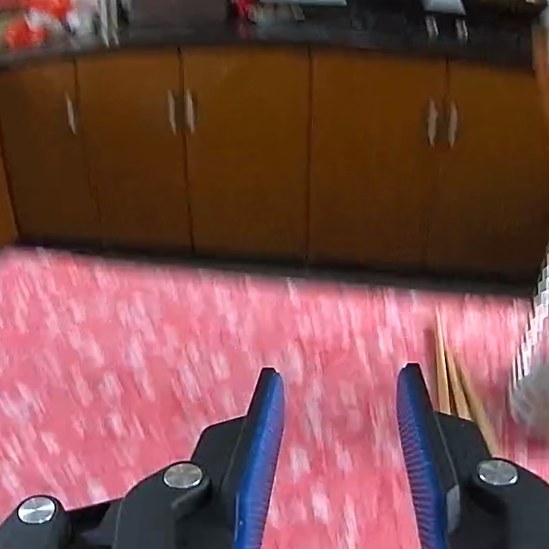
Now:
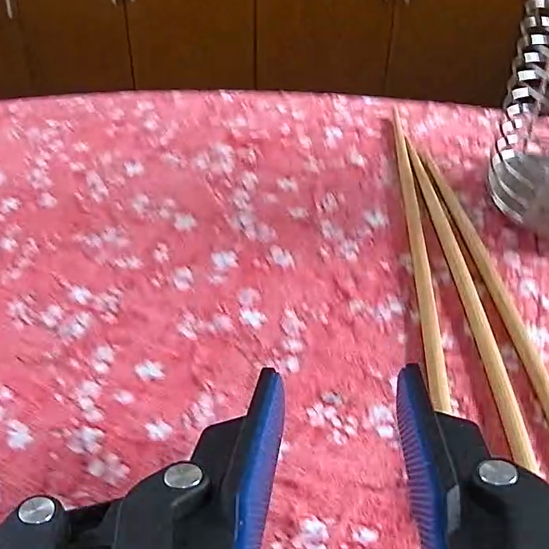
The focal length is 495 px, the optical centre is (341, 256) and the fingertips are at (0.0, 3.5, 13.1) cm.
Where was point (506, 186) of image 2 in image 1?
[523, 394]
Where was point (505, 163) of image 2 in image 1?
[524, 369]
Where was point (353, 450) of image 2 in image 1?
out of view
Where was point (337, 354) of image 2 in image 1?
[382, 542]
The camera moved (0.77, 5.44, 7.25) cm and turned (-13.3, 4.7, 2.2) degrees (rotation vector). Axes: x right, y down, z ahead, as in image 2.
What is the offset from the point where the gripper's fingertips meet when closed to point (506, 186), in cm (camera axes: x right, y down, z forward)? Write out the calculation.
Match in image 1: (523, 394)
Lens distortion: too large to triangulate
Estimated depth ~ 26.3 cm
Right of the camera ~ 9.2 cm
Down from the camera ~ -3.9 cm
From the fingertips = (right, down, depth) - fingertips = (9.2, -3.9, 26.3) - (0.0, 3.5, 13.1) = (9.2, -7.4, 13.2) cm
Would the fingertips close on that exact spot? no
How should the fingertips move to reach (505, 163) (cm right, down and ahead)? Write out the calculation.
Match in image 1: (524, 369)
Lens distortion: too large to triangulate
Estimated depth ~ 27.5 cm
Right of the camera ~ 9.6 cm
Down from the camera ~ -5.4 cm
From the fingertips = (right, down, depth) - fingertips = (9.6, -5.4, 27.5) - (0.0, 3.5, 13.1) = (9.6, -8.9, 14.4) cm
Would the fingertips close on that exact spot? no
